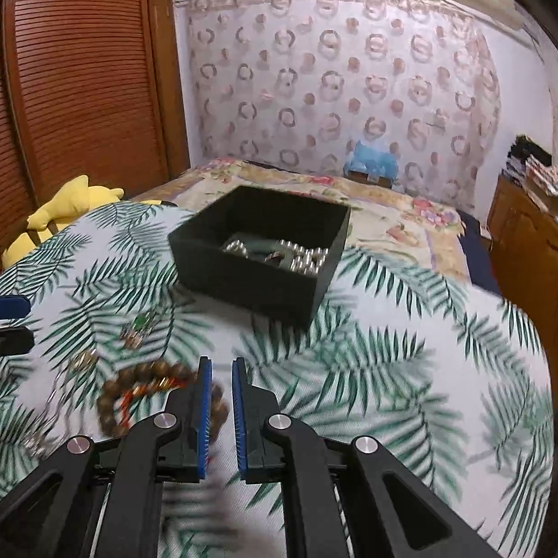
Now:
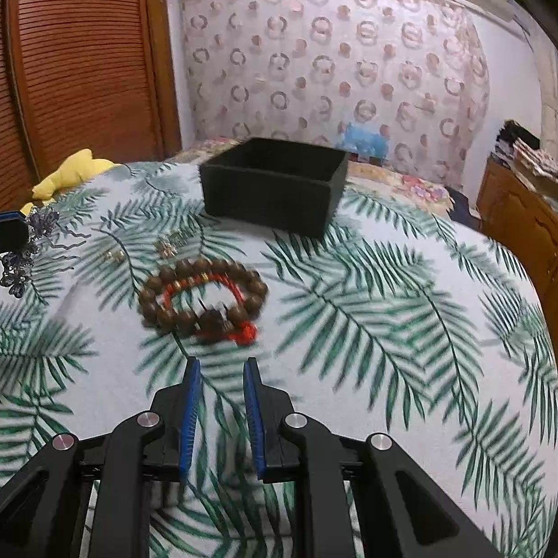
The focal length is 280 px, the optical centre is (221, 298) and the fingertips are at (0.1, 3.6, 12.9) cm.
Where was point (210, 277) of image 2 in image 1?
[170, 383]
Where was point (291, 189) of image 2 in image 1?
[272, 276]
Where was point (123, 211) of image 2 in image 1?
[99, 274]
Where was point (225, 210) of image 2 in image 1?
[200, 287]
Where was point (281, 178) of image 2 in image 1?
[261, 263]
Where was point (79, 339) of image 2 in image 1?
[44, 434]
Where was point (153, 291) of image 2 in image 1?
[110, 398]
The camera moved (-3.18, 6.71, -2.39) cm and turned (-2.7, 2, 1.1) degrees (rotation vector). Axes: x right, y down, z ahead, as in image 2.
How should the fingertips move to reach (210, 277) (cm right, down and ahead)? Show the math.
Match in image 1: (170, 383)
Lens distortion: small
With the camera's turn undone = (170, 383) rotated by (2.7, -2, -1.1) degrees = (162, 370)
Parallax in y = 370 - 277 = 93 px
Pixels from centre = 370 - 298 = 72 px
Depth = (focal length × move down - pixels from centre × move ahead) / parallax = (280 × 6.71 - 72 × (-2.39)) / 93 = (1878.8 - (-172.08)) / 93 = 2050.88 / 93 = 22.1 cm
Right of the camera = (x - centre x) × depth / focal length = (210 - 221) × 22.1 / 280 = -0.9 cm
Down from the camera = (y - centre y) × depth / focal length = (277 - 298) × 22.1 / 280 = -1.7 cm
From the fingertips = (right, down, depth) - fingertips = (-0.9, -1.7, 22.1) - (0.1, 3.6, 12.9) = (-1.0, -5.3, 9.2) cm
Between the fingers? no
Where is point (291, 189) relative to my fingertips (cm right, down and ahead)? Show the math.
Match in image 1: (272, 276)
Lens distortion: too large to triangulate
Depth by eye ≈ 21.8 cm
Right of the camera ≈ 5.9 cm
Down from the camera ≈ -9.1 cm
From the fingertips = (right, down, depth) - fingertips = (5.9, -9.1, 21.8) - (0.1, 3.6, 12.9) = (5.8, -12.7, 8.9) cm
Between the fingers? no
